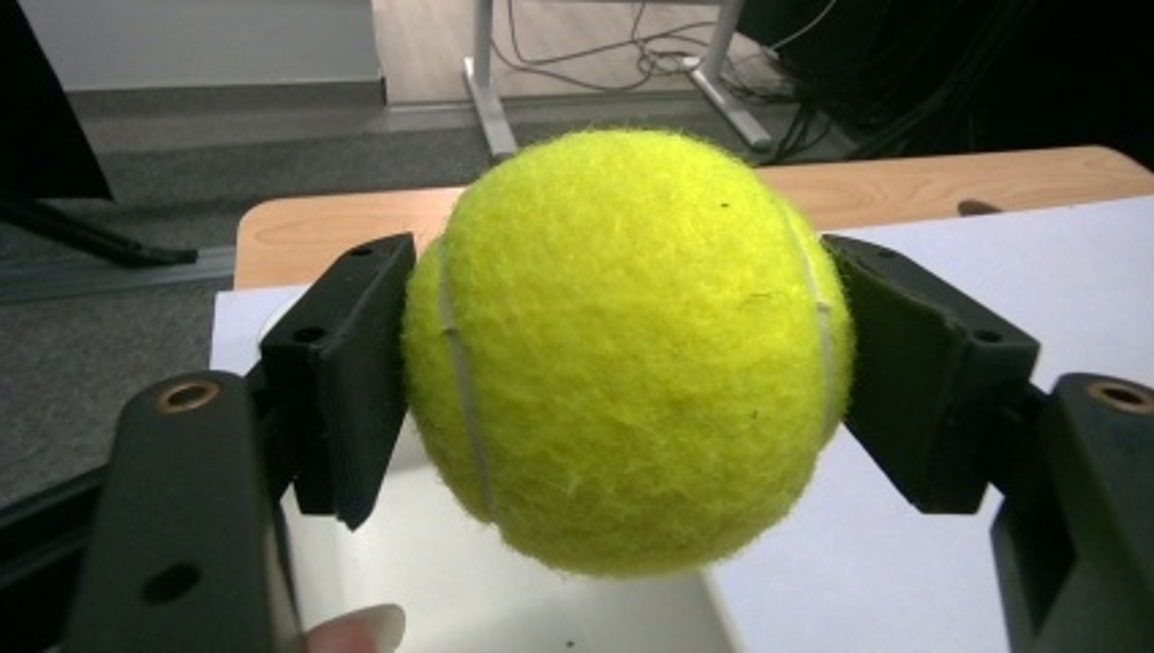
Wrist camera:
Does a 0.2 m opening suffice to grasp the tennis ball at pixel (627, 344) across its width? Yes.
